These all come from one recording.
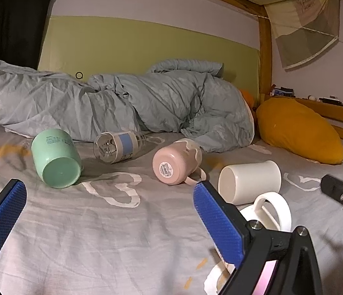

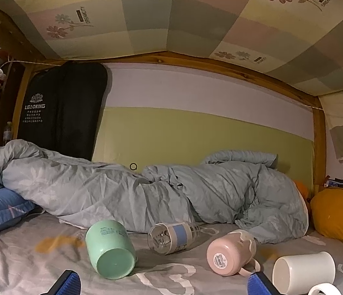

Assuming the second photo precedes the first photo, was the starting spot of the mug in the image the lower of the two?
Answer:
Yes
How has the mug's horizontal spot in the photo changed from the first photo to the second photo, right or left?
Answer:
Right
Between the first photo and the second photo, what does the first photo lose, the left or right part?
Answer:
Left
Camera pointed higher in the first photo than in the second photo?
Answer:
No
